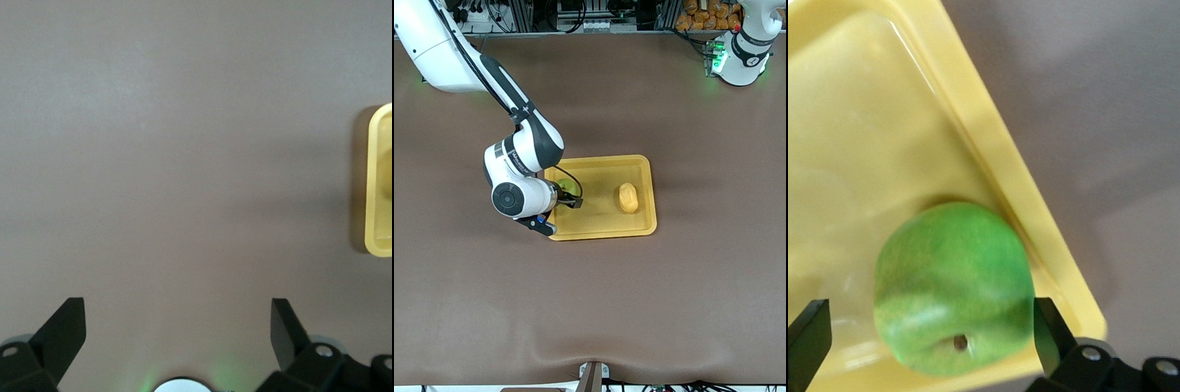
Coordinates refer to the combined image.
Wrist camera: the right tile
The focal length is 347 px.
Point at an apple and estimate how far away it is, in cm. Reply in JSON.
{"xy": [953, 298], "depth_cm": 14.2}
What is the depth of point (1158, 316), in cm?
25.0
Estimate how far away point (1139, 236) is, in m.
0.209
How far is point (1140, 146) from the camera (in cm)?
17.6
